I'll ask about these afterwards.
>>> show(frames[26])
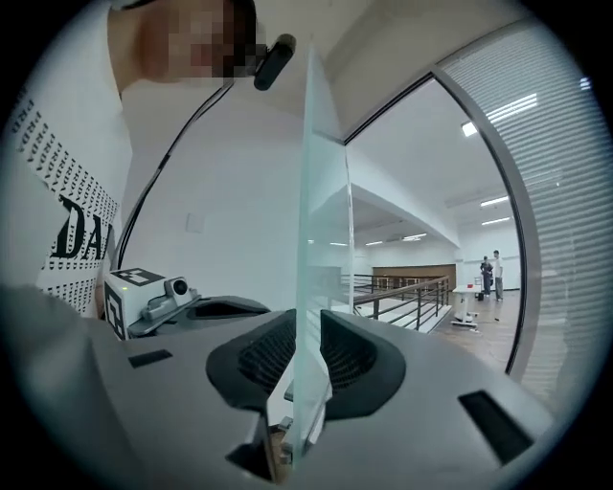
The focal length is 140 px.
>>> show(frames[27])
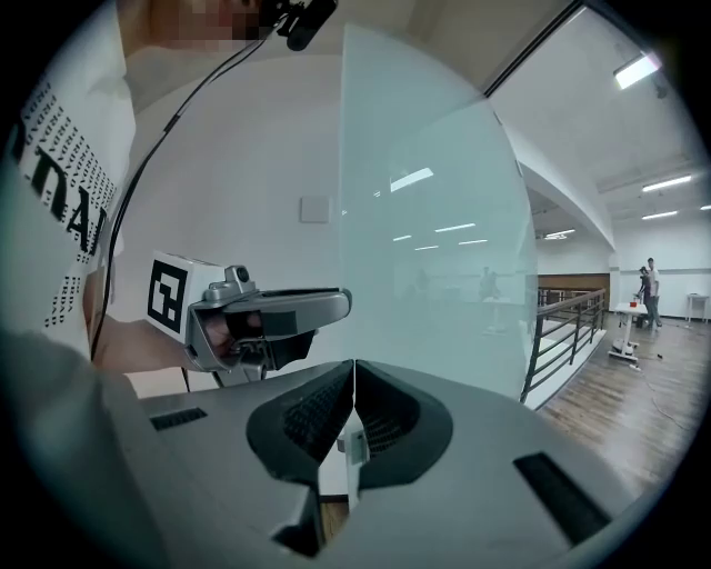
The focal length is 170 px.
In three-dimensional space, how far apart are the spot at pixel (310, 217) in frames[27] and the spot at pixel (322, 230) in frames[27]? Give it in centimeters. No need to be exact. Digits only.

5

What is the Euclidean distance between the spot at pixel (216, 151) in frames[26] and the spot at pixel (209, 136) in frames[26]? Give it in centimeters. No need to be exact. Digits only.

9

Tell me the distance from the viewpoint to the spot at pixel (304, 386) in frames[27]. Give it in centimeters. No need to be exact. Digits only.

7

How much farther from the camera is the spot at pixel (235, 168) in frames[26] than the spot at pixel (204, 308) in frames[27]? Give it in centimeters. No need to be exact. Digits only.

47

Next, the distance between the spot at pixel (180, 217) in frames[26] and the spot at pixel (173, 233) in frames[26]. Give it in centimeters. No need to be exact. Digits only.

7

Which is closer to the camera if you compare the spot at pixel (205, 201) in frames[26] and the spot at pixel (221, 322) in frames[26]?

spot at pixel (221, 322) in frames[26]

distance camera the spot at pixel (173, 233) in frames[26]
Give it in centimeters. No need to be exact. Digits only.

47

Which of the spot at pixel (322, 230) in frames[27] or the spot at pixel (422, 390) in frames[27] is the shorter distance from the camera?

spot at pixel (422, 390) in frames[27]

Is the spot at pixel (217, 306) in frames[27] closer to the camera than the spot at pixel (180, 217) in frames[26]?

Yes.

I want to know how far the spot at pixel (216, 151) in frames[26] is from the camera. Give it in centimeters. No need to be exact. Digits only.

53

